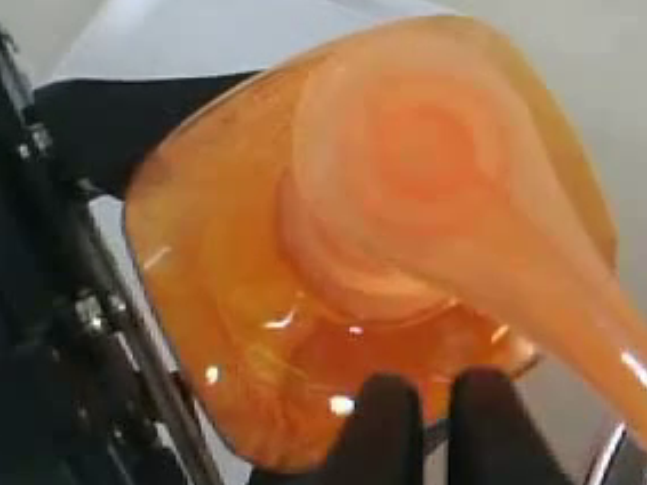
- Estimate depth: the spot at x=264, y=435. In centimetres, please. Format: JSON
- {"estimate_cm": 21.8}
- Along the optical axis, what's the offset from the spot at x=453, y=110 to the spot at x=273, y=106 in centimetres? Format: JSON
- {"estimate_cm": 8.1}
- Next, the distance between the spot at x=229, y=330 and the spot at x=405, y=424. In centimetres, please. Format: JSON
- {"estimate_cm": 11.3}
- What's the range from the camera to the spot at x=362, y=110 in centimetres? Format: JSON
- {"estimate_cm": 12.9}
